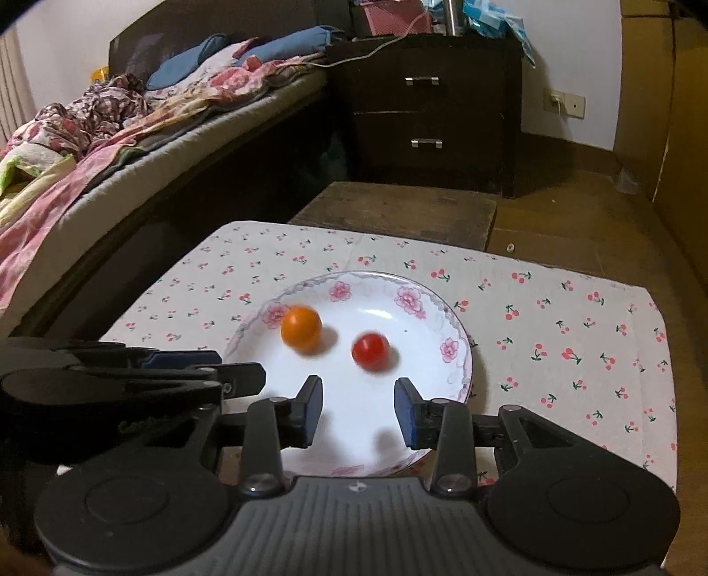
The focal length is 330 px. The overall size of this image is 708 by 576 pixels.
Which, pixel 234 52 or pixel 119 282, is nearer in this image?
pixel 119 282

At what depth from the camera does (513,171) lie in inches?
34.07

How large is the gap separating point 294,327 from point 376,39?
0.888 meters

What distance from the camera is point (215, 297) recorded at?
357mm

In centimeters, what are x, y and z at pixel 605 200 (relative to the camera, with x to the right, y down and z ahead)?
(90.1, -39.0, 89.7)

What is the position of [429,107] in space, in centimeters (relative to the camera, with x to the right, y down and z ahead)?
(20.9, -58.0, 81.4)

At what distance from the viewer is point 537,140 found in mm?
1064

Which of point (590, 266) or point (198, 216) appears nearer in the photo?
point (198, 216)

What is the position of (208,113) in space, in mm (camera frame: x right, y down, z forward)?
(-285, -370, 504)

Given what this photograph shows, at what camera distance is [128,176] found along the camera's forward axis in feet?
1.210

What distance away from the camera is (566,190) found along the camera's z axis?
0.954 m

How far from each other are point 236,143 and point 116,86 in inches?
36.61

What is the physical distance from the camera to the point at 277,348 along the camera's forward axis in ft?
0.906

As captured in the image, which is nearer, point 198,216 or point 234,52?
point 198,216

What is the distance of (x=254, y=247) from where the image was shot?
1.380 ft

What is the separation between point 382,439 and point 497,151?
0.925 meters

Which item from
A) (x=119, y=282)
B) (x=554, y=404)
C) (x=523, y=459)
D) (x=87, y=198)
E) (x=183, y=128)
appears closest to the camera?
(x=523, y=459)

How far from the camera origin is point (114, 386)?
3.35 inches

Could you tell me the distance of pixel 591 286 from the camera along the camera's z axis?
273mm

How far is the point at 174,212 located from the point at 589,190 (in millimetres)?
1287

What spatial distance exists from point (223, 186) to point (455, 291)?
19.47 inches

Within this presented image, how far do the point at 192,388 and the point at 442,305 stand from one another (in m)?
0.195

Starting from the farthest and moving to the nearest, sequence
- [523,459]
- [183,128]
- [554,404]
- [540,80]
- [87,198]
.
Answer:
[540,80] > [183,128] > [87,198] > [554,404] > [523,459]
